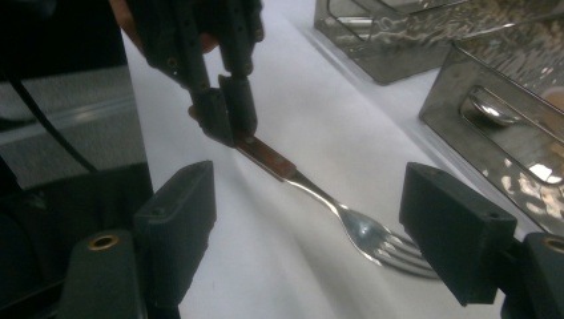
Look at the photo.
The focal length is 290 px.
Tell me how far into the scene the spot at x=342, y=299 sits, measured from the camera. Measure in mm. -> The spot at x=342, y=299 sits about 175mm away.
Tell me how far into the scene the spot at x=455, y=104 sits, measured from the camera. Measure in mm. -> The spot at x=455, y=104 sits about 234mm away.
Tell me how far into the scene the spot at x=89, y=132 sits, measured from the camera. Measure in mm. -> The spot at x=89, y=132 sits about 1132mm away.
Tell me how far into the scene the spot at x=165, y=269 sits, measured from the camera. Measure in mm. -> The spot at x=165, y=269 sits about 67mm away.
